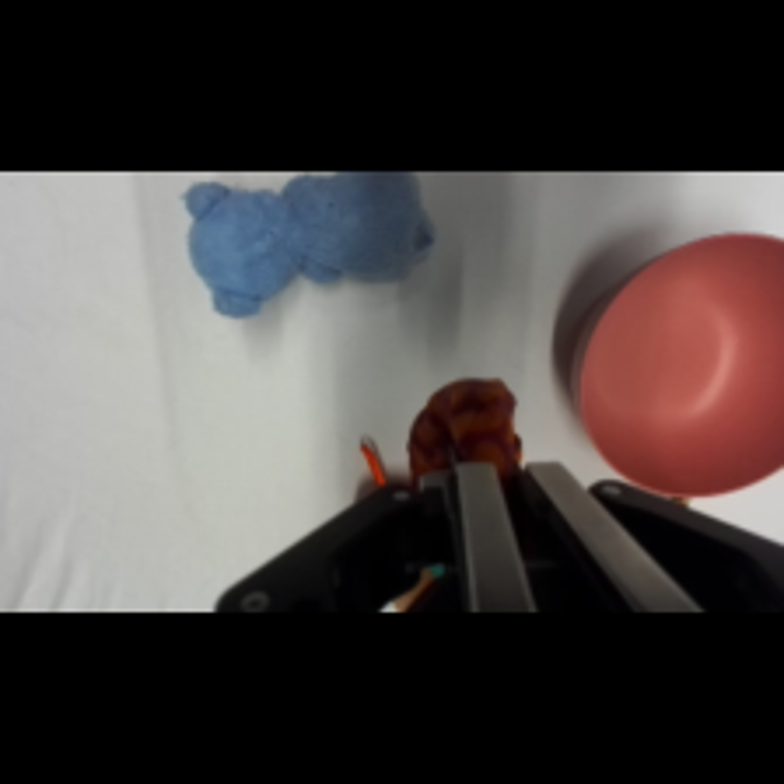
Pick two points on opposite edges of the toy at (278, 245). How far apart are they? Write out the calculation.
True size ≈ 14.7 cm
Edge pixels: (190, 253), (431, 233)
Apparent size = √((431 - 190)² + (253 - 233)²) = 242 px
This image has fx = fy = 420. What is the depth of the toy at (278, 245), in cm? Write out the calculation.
Distance = focal length × true size / apparent size = 420 × 14.7 / 242 = 25.5 cm
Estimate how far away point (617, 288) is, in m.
0.27
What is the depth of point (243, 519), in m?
0.37
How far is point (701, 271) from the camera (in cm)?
29.2
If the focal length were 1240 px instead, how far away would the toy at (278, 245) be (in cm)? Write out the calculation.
Distance = focal length × true size / apparent size = 1240 × 14.7 / 242 = 75.3 cm
